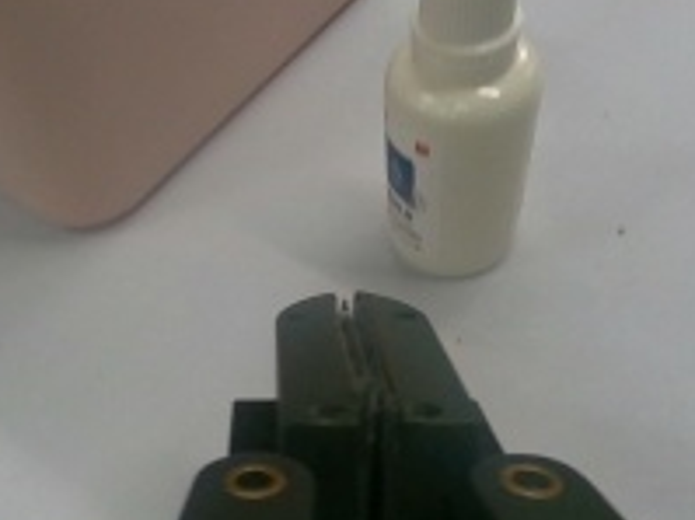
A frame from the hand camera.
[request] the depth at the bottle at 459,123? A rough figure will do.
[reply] Approximately 0.15 meters.
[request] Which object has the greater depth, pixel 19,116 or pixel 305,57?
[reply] Pixel 305,57 is further away.
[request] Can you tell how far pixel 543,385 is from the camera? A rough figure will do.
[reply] Maybe 0.17 meters.
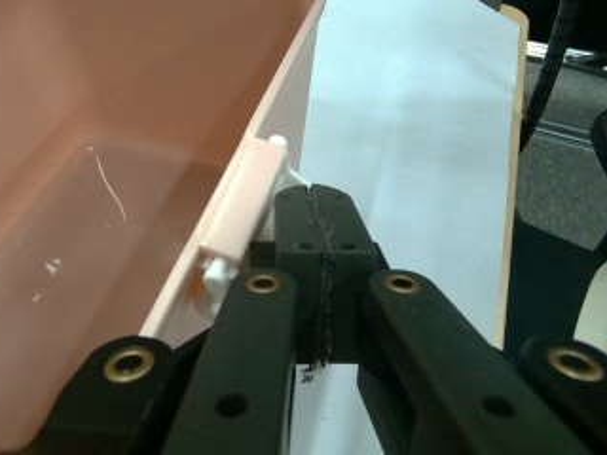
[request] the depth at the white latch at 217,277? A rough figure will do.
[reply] Approximately 0.08 meters.
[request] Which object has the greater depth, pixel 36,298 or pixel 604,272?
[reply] Pixel 604,272 is further away.
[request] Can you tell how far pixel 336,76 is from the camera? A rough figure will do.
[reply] Maybe 0.31 meters.
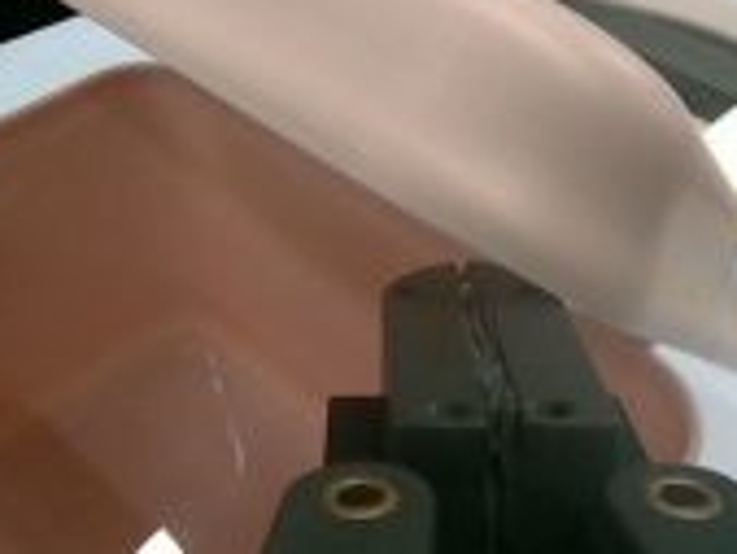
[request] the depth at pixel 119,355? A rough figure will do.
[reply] Approximately 0.38 meters.
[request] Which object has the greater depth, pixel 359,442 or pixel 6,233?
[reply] Pixel 6,233 is further away.
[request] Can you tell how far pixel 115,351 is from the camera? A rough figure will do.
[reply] Maybe 0.38 meters.
